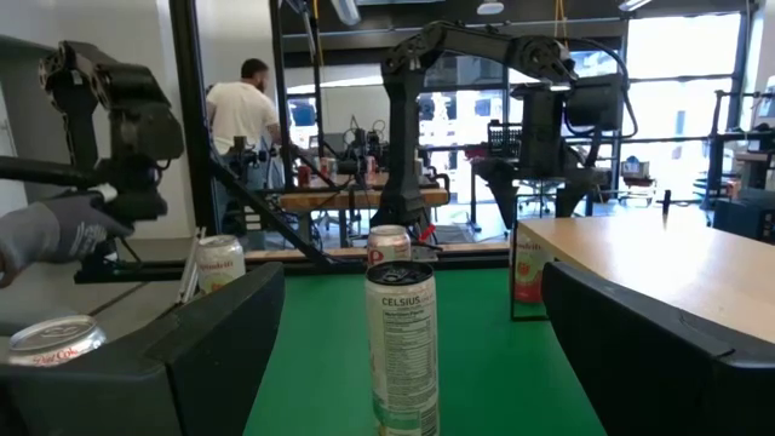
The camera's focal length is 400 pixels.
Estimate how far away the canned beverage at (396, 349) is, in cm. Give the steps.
Real size ≈ 4.8 cm
Edge pixels: (370, 350), (436, 348)
Apparent size = √((436 − 370)² + (350 − 348)²) = 66 px
Depth = focal length × real size ÷ apparent size = 400 × 4.8 ÷ 66 = 29.1 cm
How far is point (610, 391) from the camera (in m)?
0.08
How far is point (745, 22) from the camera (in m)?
3.98
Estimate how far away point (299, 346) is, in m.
0.55
